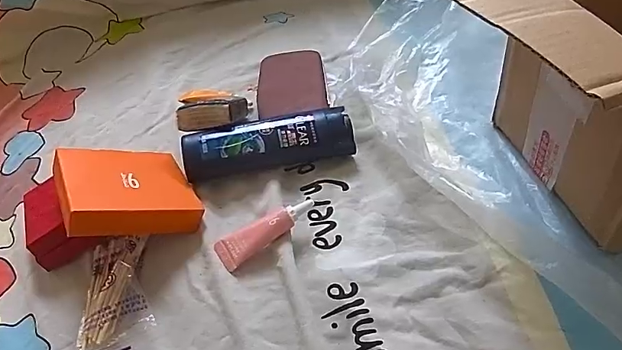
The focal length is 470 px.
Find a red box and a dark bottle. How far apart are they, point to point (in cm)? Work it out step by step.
Red box: pixel (47, 239), depth ≈ 32.5 cm
Dark bottle: pixel (315, 135), depth ≈ 35.7 cm
Difference across the image ≈ 21.9 cm
Depth difference = 35.7 − 32.5 = 3.2 cm
Straight-line distance = √(difference across the image² + depth difference²) = √(21.9² + 3.2²) = 22.1 cm
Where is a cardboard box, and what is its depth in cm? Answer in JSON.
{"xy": [111, 194], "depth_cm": 30.3}
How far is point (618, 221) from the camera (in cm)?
26.4
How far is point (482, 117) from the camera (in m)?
0.384
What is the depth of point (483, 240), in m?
0.314
